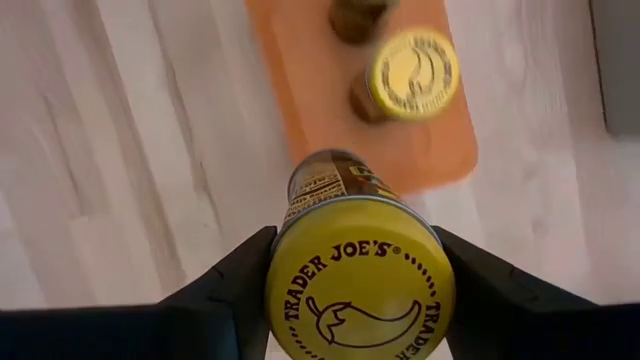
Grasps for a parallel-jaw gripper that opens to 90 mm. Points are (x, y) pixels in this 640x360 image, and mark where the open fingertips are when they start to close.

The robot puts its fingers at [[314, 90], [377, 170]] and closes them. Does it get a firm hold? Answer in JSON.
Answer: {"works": false, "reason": "misses"}

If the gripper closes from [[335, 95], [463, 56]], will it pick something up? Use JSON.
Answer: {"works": true}

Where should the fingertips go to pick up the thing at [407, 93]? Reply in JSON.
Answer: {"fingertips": [[372, 34], [428, 132]]}

